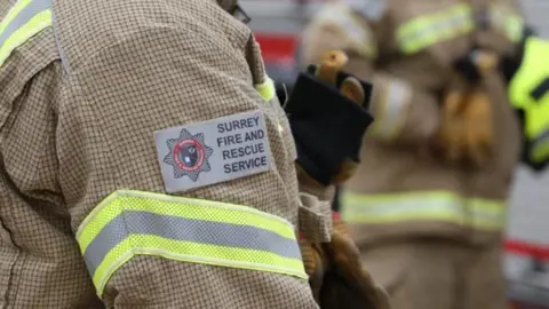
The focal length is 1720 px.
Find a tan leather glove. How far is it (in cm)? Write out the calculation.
Location: (468, 121)
Endpoints: (460, 163), (480, 53)
Span in pixels = √((480 - 460)² + (163 - 53)²) = 112 px
True span ≈ 24.8 cm
Depth = focal length · true span / span in pixels = 1720 · 24.8 / 112 = 380.9 cm
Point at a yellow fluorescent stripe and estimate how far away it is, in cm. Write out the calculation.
Location: (177, 211)
Endpoints: (90, 213), (292, 227)
Span in pixels = √((292 - 90)² + (227 - 213)²) = 202 px
True span ≈ 21.6 cm
Depth = focal length · true span / span in pixels = 1720 · 21.6 / 202 = 183.9 cm
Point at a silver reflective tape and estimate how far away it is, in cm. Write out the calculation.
Location: (184, 234)
Endpoints: (100, 234), (296, 243)
Span in pixels = √((296 - 100)² + (243 - 234)²) = 196 px
True span ≈ 21.1 cm
Depth = focal length · true span / span in pixels = 1720 · 21.1 / 196 = 185.2 cm
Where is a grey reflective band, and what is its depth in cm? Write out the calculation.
Location: (184, 236)
Endpoints: (77, 231), (296, 240)
Span in pixels = √((296 - 77)² + (240 - 231)²) = 219 px
True span ≈ 23.5 cm
Depth = focal length · true span / span in pixels = 1720 · 23.5 / 219 = 184.6 cm
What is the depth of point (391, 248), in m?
3.858
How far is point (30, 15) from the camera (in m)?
1.906
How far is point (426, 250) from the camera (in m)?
3.852
